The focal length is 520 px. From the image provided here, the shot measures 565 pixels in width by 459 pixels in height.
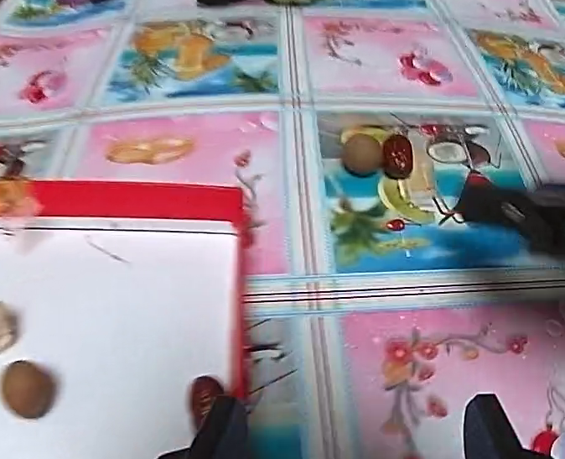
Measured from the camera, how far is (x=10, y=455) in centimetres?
16.8

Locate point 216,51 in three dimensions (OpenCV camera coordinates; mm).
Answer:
(-52, -135, 375)

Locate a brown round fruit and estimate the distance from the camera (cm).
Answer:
(359, 154), 27.3 cm

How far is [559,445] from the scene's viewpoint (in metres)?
0.177

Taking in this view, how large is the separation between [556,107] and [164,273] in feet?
0.993

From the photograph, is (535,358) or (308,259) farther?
(308,259)

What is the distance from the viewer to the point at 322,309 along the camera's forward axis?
0.739 ft

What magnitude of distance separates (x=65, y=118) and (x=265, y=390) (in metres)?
0.232

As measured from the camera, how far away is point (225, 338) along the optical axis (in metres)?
0.210

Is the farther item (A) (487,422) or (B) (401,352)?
(B) (401,352)

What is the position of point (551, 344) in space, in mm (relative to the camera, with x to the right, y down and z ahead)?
(123, 52, 211)

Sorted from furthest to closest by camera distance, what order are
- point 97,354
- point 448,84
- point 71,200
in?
point 448,84 > point 71,200 > point 97,354

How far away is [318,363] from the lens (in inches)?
8.15

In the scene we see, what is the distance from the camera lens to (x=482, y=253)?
0.248m

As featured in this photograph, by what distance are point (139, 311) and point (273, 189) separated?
0.099 m

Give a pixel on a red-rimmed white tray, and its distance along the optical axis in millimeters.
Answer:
(158, 200), 238 millimeters

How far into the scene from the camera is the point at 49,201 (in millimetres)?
237

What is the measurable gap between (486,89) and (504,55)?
0.228 feet

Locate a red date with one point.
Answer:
(205, 398)

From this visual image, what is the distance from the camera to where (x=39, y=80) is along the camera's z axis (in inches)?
14.09
